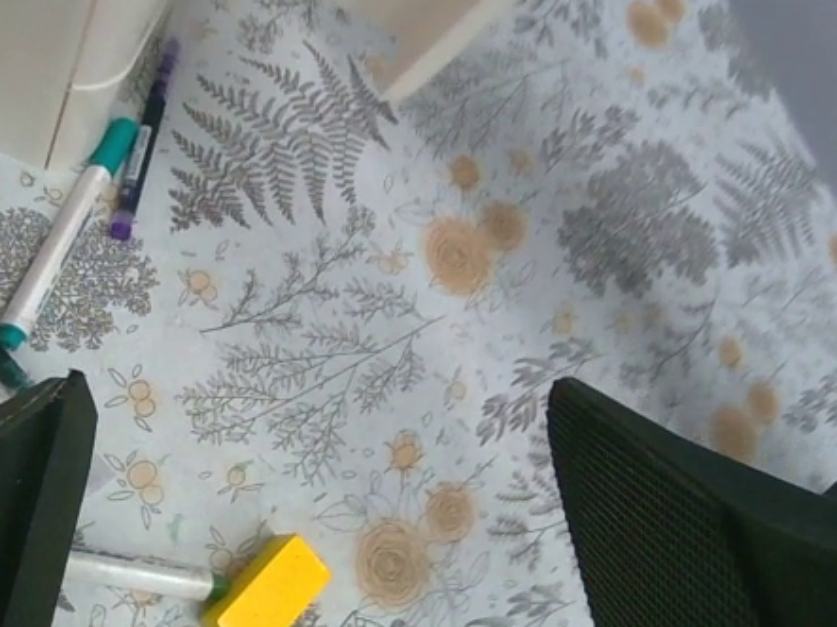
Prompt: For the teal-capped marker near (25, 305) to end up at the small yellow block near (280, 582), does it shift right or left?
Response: right

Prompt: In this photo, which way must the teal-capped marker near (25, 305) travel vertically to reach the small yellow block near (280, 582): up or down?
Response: down

